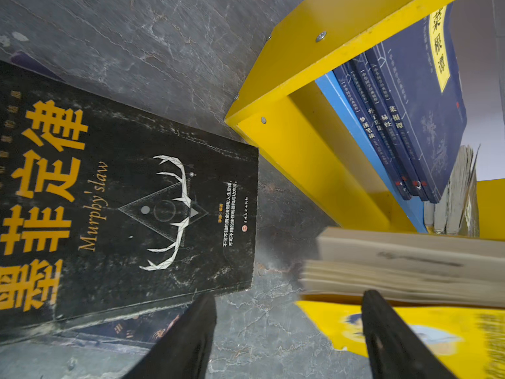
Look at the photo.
For the blue board near (x=328, y=85) to end up at the dark portrait book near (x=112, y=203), does it shift right or left?
Answer:
left
To bring the blue board near (x=328, y=85) over to the dark portrait book, does the robot need to move it down or up in the image?
Answer:
down
